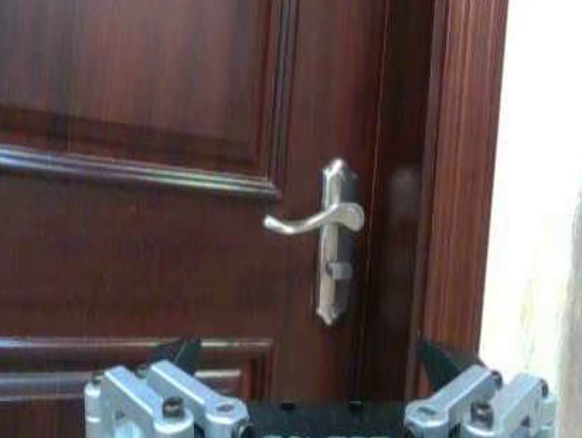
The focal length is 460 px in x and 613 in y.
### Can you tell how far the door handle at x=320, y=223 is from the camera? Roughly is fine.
roughly 49 cm

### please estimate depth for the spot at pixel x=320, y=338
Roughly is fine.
roughly 55 cm

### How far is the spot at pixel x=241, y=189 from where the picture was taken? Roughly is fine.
roughly 51 cm

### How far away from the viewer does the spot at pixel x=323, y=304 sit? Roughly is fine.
roughly 54 cm

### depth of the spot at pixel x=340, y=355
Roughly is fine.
roughly 56 cm

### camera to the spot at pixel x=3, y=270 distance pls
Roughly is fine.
roughly 43 cm

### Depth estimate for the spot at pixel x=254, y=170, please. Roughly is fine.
roughly 51 cm

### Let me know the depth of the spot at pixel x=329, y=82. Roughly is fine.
roughly 53 cm

